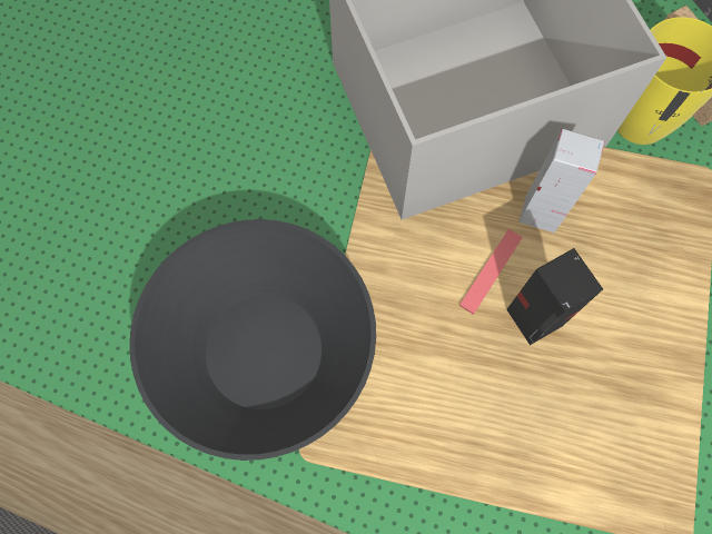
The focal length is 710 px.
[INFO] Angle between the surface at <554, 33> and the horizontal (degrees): 90
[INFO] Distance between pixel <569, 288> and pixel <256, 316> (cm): 23.4
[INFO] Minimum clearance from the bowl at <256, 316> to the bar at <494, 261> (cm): 9.2
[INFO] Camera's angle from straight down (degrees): 19
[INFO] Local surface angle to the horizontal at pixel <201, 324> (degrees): 56
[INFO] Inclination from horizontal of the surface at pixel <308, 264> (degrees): 57
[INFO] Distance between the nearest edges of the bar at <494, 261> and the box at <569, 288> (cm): 1.9
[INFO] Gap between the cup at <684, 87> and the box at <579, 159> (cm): 7.7
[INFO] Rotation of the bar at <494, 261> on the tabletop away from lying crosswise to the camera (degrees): 56
